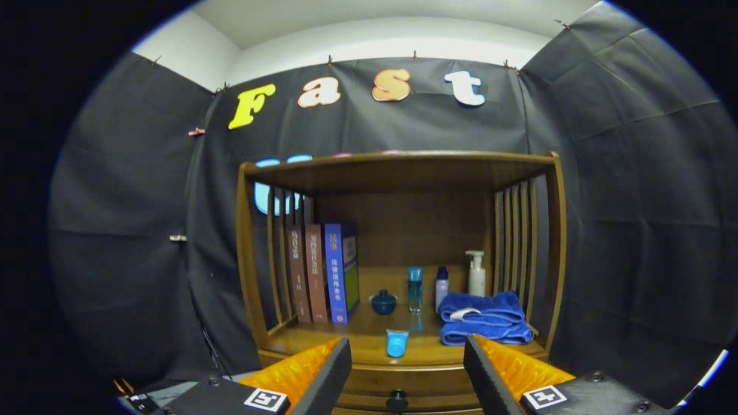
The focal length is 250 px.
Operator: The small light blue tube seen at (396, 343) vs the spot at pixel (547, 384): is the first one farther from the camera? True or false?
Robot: True.
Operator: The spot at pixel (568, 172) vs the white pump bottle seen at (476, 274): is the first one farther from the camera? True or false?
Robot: True.
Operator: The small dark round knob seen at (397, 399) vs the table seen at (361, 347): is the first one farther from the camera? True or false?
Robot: False.
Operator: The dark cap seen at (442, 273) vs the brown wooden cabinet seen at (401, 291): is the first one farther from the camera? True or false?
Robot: False.
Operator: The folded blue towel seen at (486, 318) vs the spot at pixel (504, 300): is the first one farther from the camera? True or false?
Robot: False.
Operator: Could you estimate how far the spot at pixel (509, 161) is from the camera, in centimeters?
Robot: 34.0
